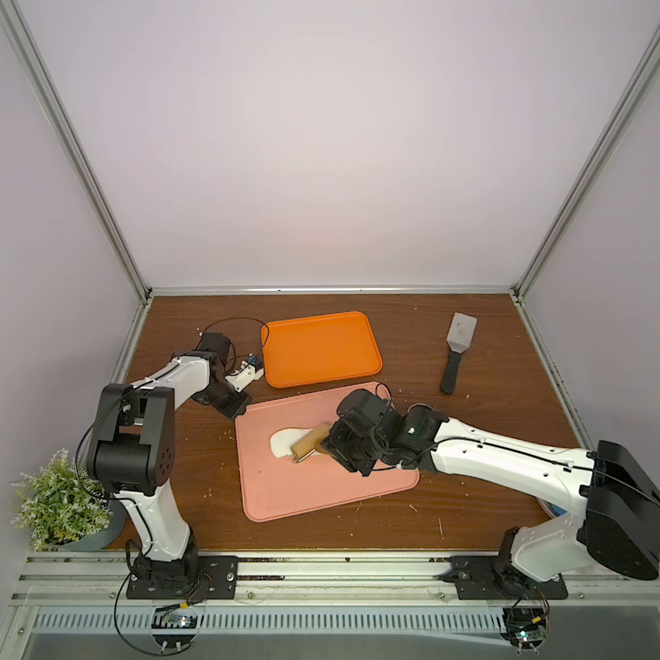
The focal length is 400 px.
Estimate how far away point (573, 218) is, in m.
1.027
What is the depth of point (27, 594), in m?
0.743
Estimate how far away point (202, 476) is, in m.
0.882
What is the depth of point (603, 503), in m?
0.410
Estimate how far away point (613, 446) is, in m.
0.452
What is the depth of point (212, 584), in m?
0.741
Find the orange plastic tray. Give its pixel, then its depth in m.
(324, 349), 1.129 m
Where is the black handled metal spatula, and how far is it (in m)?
(460, 334), 1.124 m
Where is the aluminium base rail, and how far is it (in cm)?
(263, 579), 75.9 cm
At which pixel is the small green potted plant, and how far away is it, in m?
(64, 505), 0.669 m
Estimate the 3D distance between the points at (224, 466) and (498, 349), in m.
0.787
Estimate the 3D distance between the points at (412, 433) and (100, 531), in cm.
55.5
